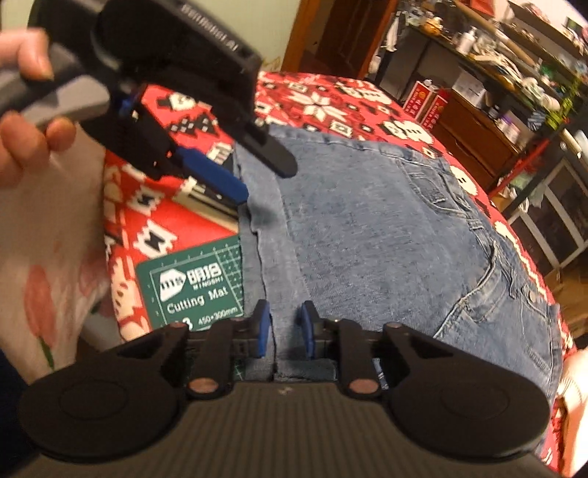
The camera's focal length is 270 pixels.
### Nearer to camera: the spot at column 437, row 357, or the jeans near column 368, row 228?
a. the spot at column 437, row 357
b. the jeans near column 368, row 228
a

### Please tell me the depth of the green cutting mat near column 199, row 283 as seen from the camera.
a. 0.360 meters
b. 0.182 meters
b

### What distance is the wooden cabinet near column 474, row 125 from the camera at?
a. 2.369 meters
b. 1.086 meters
b

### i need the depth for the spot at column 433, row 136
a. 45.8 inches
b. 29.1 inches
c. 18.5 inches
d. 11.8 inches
c

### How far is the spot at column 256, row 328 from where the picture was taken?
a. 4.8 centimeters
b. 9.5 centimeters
b

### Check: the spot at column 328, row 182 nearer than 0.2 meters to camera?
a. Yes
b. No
b

